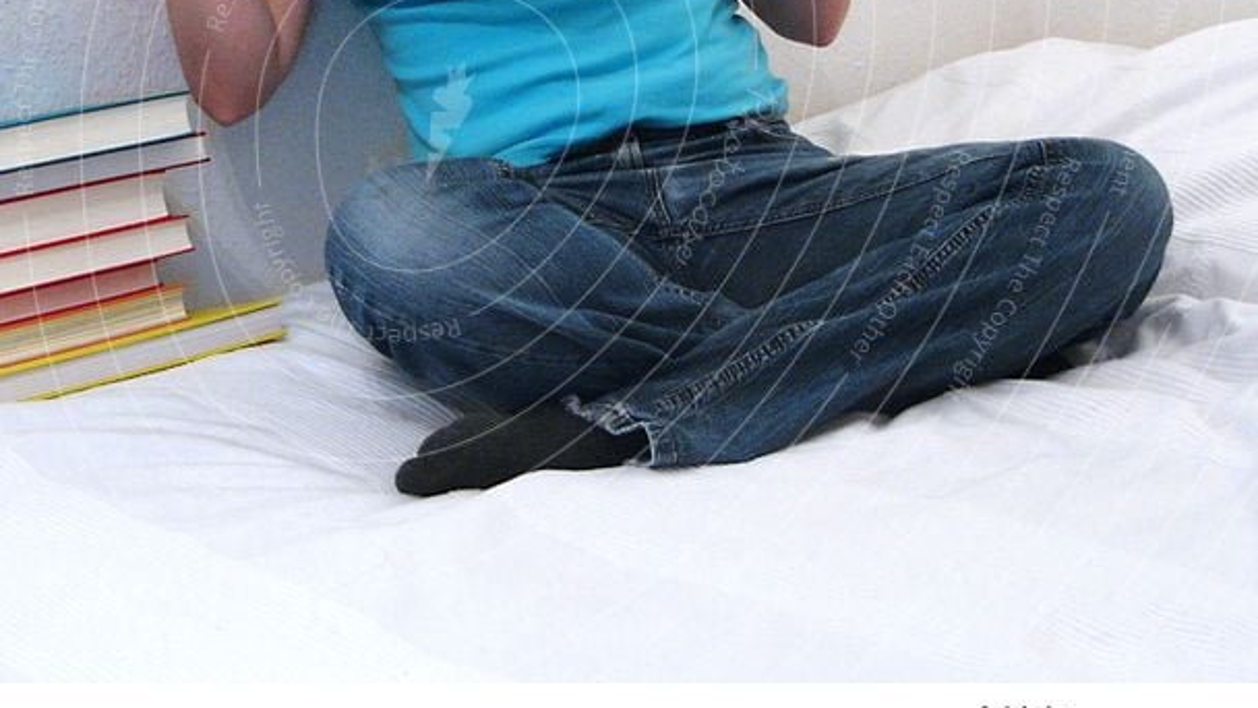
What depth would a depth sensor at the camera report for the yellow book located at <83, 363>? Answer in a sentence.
The range from the camera to the yellow book located at <83, 363> is 1.62 metres.
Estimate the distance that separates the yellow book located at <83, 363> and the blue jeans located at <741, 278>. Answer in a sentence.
The estimated distance from the blue jeans located at <741, 278> to the yellow book located at <83, 363> is 0.40 metres.
